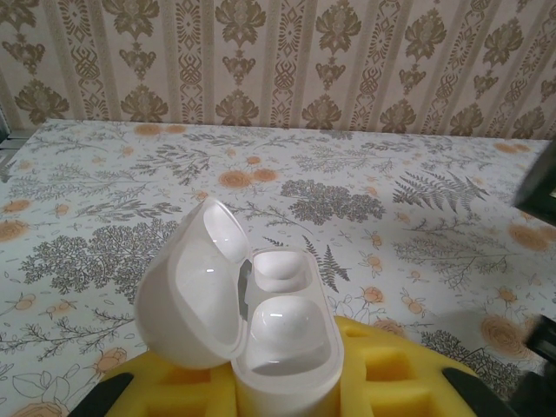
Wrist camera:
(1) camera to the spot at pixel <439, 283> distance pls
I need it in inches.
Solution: 13.2 inches
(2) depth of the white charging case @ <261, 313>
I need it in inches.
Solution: 3.0 inches
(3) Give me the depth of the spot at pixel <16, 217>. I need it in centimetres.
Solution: 34.0 centimetres
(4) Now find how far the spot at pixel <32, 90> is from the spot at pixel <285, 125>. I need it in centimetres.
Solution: 37.7 centimetres
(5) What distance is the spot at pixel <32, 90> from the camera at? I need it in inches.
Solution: 18.9 inches
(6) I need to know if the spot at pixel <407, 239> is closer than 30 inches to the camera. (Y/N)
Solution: Y
